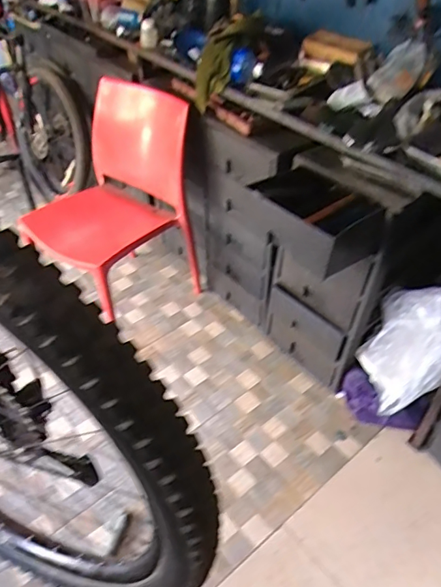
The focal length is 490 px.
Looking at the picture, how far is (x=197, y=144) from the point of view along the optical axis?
65.51 inches

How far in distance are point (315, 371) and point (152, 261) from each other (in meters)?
0.966

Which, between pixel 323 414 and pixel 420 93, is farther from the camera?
pixel 323 414

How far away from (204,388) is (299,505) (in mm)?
517

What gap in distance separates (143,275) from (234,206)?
67.4cm

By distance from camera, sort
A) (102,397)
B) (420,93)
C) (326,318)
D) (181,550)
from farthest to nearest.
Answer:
(326,318) → (420,93) → (181,550) → (102,397)

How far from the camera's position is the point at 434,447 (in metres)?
1.515

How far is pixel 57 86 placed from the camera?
7.692ft

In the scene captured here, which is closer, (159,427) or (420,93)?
(159,427)

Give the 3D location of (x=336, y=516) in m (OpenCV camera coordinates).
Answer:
(0.340, 0.653, 1.430)

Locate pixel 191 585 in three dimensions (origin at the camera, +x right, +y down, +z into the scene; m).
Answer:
(-0.032, 0.320, 0.537)

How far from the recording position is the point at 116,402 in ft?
1.258

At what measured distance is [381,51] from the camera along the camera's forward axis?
4.500 feet

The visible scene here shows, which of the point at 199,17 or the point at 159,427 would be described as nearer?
the point at 159,427

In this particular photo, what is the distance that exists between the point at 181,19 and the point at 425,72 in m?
0.881

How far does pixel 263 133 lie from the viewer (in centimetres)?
152.2

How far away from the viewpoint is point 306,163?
140.2 centimetres

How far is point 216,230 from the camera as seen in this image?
1900 mm

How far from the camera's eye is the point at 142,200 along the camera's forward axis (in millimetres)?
2074

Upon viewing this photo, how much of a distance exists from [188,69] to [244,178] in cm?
43.9

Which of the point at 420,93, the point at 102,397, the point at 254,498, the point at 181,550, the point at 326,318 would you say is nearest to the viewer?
the point at 102,397

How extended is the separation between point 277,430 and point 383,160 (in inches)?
36.69

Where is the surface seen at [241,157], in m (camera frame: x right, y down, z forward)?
(0.070, -0.446, 1.618)
